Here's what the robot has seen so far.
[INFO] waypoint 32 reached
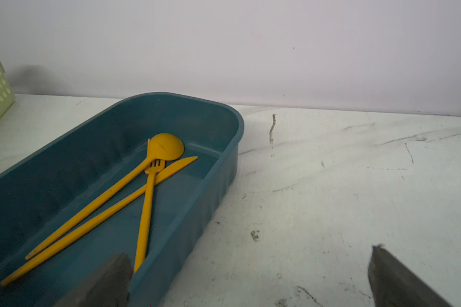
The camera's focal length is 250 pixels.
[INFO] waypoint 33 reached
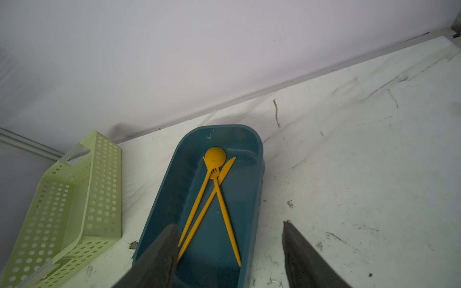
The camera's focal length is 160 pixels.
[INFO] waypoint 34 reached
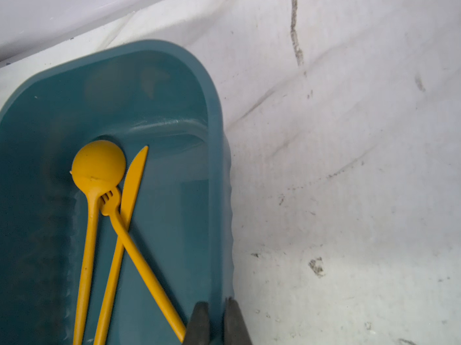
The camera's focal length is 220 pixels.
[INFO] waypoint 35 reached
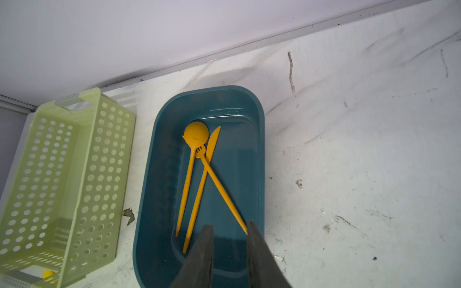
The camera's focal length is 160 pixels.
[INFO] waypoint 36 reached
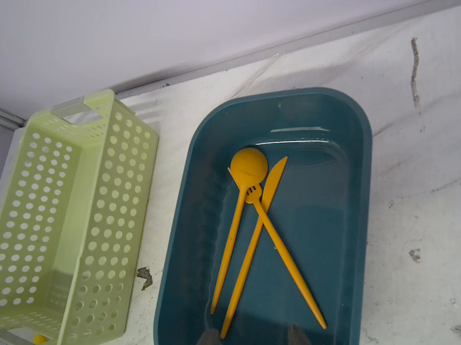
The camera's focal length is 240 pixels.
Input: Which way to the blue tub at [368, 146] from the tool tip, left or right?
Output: right
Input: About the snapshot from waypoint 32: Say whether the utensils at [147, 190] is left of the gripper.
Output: Yes
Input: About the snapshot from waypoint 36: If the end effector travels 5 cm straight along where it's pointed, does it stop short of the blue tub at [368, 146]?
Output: Yes
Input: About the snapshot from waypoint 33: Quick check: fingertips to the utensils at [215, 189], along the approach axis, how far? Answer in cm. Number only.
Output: 16.0
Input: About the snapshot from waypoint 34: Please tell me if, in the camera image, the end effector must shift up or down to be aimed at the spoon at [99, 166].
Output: up
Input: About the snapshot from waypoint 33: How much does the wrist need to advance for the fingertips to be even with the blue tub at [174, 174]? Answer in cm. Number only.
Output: 17.6
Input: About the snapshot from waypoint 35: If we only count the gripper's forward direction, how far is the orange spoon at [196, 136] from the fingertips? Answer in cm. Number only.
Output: 17.9
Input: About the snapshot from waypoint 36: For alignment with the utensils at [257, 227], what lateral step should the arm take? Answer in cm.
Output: 1.1 right
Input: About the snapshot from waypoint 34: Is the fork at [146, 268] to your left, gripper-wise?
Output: Yes
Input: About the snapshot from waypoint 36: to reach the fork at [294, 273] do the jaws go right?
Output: Yes
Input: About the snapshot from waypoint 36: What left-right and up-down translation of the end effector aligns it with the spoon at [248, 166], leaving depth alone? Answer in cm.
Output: 0.2 right, 0.6 up
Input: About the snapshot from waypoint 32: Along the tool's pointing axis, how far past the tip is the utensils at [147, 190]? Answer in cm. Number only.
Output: 13.8
